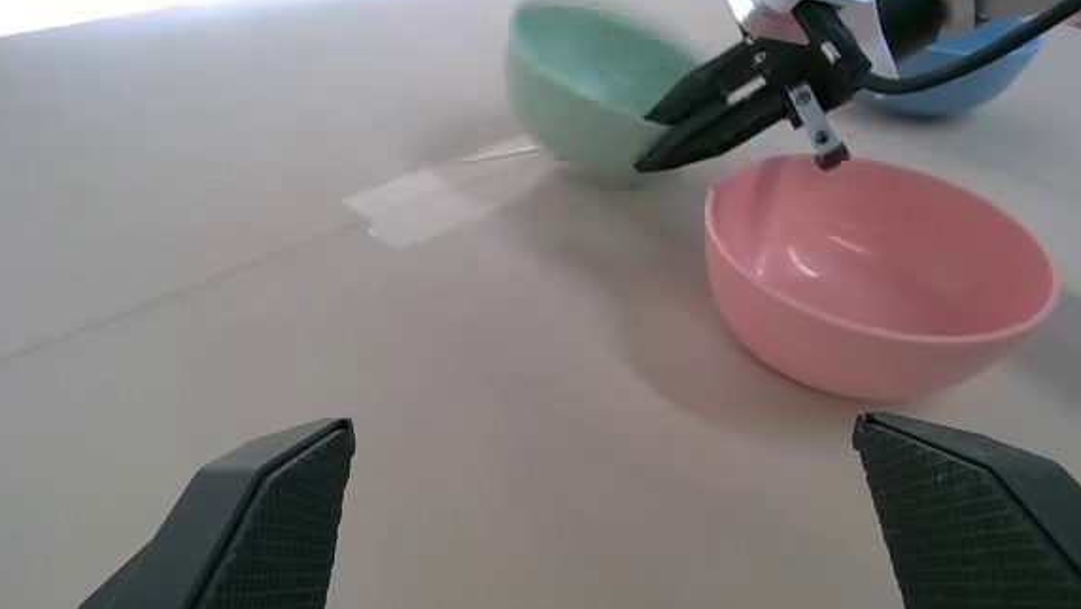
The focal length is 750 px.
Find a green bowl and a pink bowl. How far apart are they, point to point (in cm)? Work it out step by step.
Green bowl: pixel (590, 69), depth ≈ 43.1 cm
Pink bowl: pixel (872, 278), depth ≈ 33.8 cm
Offset in the image plane ≈ 18.1 cm
Depth offset = 43.1 - 33.8 = 9.3 cm
Total distance = sqrt(offset in the image plane^2 + depth offset^2) = sqrt(18.1^2 + 9.3^2) = 20.3 cm
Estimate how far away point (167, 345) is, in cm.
30.3
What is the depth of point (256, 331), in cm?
31.1
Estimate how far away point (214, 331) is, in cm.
31.0
